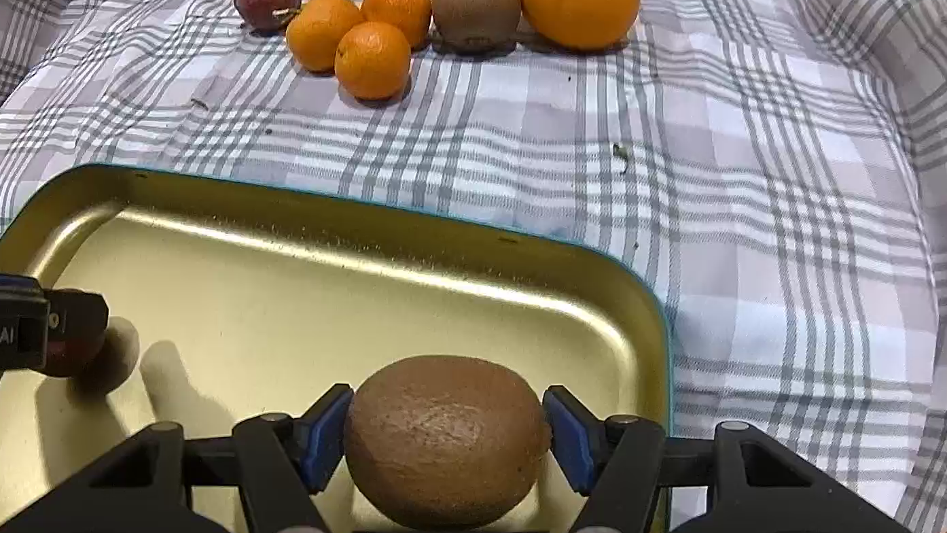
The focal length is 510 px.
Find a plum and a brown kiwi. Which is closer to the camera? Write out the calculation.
Plum: pixel (75, 364), depth: about 15.4 cm
Brown kiwi: pixel (446, 440), depth: about 10.3 cm
Comparison: 10.3 < 15.4
Closer to the camera: brown kiwi
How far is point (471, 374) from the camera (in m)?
0.114
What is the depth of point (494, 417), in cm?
10.7
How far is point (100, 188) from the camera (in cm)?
22.0
